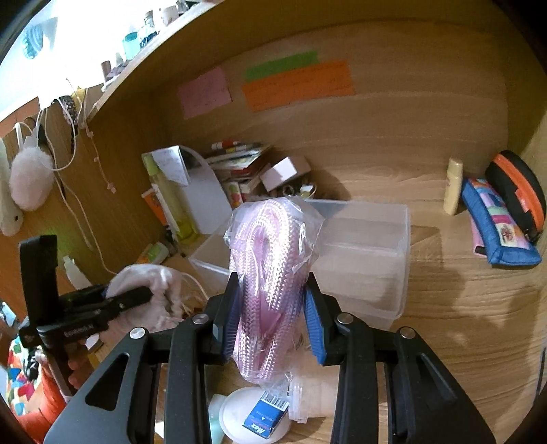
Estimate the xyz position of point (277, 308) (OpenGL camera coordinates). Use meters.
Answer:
(0.004, -0.041, -0.100)

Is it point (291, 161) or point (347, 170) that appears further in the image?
point (347, 170)

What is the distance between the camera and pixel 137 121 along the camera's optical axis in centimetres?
40.0

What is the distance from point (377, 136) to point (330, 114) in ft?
0.304

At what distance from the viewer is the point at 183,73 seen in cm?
32.1

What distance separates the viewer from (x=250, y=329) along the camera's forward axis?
0.332 ft

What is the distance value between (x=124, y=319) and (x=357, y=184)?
42.8cm

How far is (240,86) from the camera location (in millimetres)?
350

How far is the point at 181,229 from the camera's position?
1.425 feet

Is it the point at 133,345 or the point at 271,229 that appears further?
the point at 271,229

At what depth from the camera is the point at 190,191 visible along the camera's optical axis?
410 millimetres

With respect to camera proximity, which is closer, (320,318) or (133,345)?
(133,345)

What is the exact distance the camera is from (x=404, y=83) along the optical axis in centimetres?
23.0

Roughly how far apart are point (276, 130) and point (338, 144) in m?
0.124

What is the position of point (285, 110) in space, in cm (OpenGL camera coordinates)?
(2.9, 21.9, -35.3)

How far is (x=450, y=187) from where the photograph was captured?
10.16 inches

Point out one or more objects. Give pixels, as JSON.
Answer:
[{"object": "cream bottle", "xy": [453, 186]}, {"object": "clear plastic bin", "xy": [362, 253]}, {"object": "clear plastic bag", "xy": [270, 273]}]

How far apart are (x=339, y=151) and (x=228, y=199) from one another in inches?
8.99
